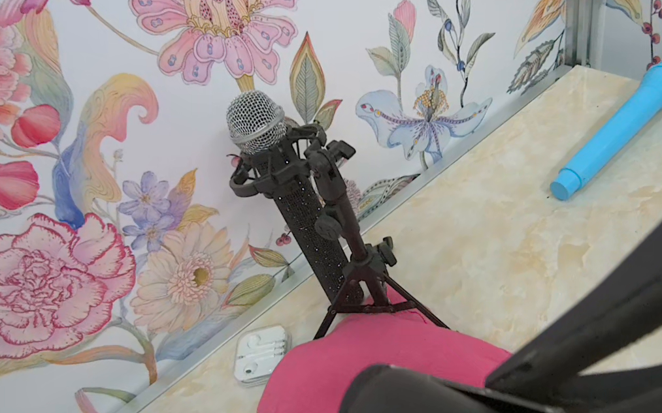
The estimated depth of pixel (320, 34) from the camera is 49.2 centimetres.
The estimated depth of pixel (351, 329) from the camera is 41.6 centimetres.
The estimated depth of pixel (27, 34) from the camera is 37.7 centimetres.
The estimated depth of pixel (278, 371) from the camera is 41.7 centimetres.
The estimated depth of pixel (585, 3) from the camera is 65.7 centimetres.
